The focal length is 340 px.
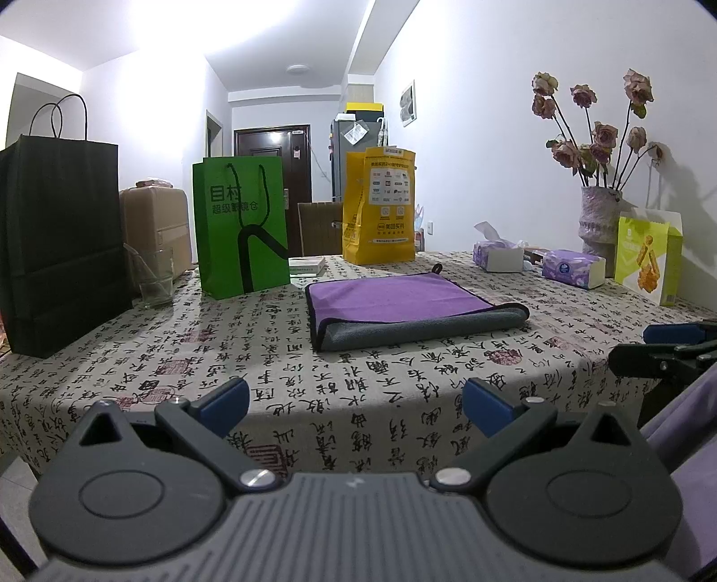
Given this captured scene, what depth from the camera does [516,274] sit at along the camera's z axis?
0.75m

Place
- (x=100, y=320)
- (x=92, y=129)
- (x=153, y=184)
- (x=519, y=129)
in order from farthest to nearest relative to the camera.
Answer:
(x=92, y=129) → (x=519, y=129) → (x=153, y=184) → (x=100, y=320)

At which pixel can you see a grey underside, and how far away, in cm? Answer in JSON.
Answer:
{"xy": [407, 331], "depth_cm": 40.1}

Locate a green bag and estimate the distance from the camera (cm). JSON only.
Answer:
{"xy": [242, 224], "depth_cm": 60.2}

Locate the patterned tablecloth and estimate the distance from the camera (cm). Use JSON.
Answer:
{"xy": [251, 353], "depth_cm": 37.7}

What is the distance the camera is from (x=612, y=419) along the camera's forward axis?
0.226ft

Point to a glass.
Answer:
(154, 277)

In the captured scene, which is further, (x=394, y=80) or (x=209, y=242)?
(x=394, y=80)

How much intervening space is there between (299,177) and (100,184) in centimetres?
456.2

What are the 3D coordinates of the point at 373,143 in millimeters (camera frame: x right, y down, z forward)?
(174, -1611, 3223)

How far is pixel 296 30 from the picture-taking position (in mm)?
2508

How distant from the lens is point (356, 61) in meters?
3.10

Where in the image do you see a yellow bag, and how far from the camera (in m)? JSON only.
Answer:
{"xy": [378, 206], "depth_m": 0.826}

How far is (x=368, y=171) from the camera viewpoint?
80.7 centimetres

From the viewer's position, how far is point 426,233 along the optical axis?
240.9 centimetres

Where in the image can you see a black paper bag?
(53, 241)

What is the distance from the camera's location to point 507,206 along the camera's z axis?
52.88 inches

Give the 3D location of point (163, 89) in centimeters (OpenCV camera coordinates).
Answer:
(-183.9, -200.2, 233.7)

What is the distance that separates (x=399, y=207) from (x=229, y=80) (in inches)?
167.14

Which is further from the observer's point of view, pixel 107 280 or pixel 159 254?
pixel 159 254

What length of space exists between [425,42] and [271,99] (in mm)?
3202

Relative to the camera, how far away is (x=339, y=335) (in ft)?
1.26

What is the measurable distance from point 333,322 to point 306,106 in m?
5.05
